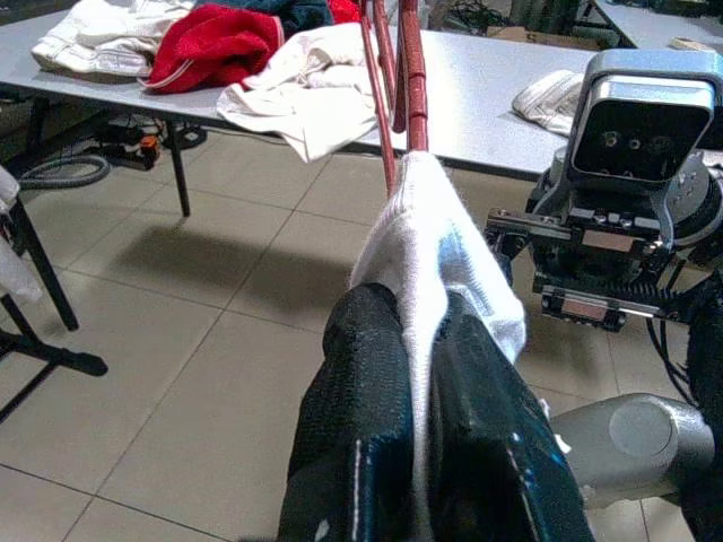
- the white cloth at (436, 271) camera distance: 0.079 m
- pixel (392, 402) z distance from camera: 0.061 m
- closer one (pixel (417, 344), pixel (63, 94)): pixel (417, 344)
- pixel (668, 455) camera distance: 0.419 m
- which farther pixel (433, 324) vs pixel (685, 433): pixel (685, 433)
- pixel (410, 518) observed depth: 0.064 m
